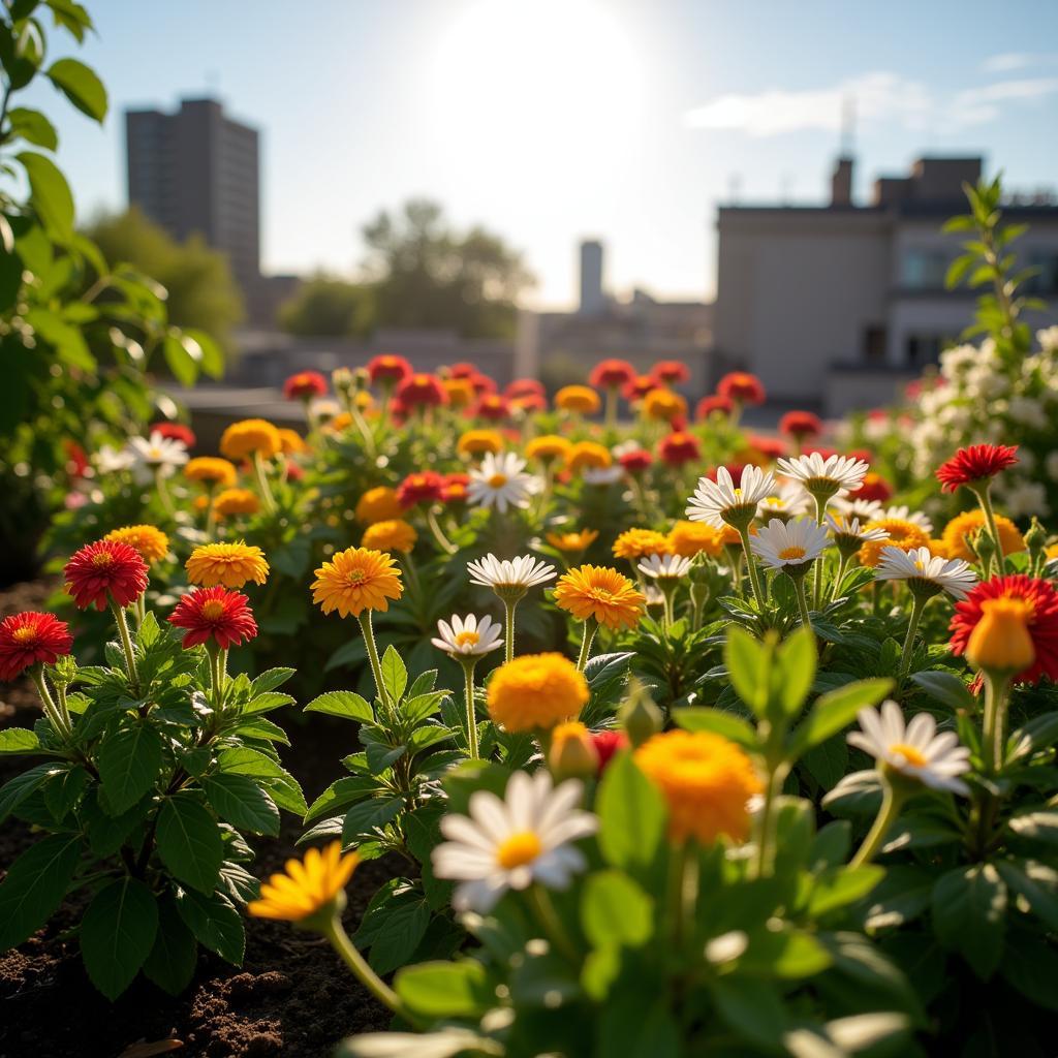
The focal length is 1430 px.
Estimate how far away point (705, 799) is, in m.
0.566
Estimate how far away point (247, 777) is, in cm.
83.8
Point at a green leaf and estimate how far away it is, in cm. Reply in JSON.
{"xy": [118, 934], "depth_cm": 82.7}
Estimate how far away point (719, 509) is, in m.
0.829
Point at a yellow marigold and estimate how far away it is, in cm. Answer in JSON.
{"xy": [702, 784], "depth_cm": 56.8}
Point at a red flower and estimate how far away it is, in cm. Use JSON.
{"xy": [215, 617], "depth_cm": 80.0}
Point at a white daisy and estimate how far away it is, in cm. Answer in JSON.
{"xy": [514, 840], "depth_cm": 56.7}
